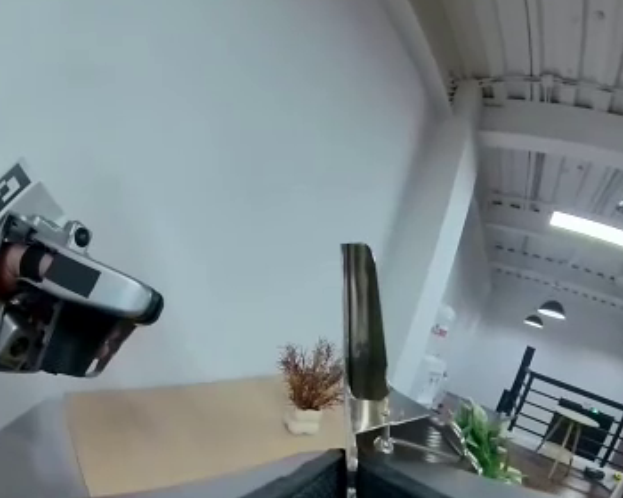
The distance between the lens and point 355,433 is 3.5 inches.
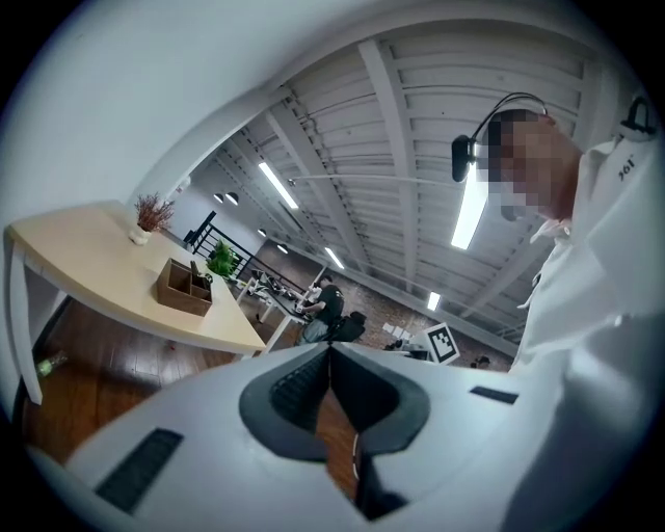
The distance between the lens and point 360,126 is 60.0 inches.
